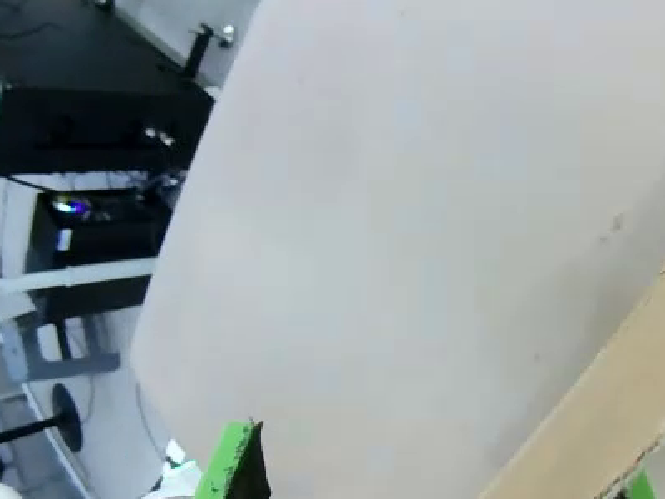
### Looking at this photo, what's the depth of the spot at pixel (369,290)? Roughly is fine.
403 mm

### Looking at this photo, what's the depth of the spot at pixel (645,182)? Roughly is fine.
279 mm

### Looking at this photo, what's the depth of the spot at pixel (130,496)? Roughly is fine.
2423 mm

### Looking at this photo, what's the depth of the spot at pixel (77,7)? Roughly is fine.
1843 mm

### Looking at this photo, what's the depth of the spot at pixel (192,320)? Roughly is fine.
539 mm

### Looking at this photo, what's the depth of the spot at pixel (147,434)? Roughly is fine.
2226 mm

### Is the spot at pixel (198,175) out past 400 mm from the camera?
yes

